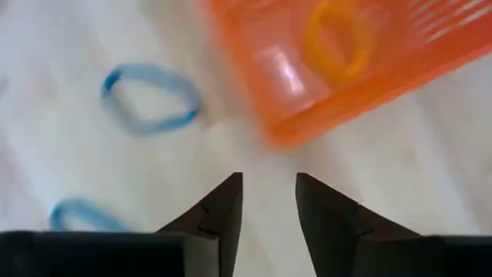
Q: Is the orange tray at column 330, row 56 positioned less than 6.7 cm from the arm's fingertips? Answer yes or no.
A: No
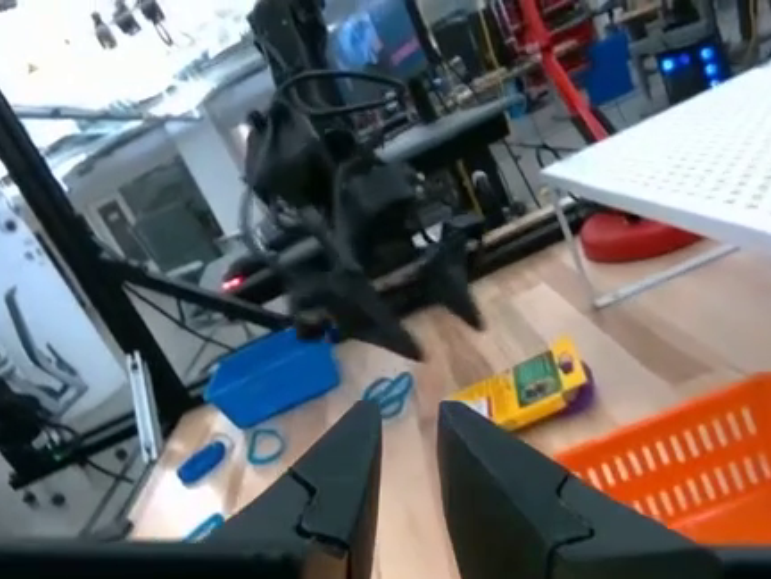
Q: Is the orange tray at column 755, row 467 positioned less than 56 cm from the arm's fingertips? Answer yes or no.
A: Yes
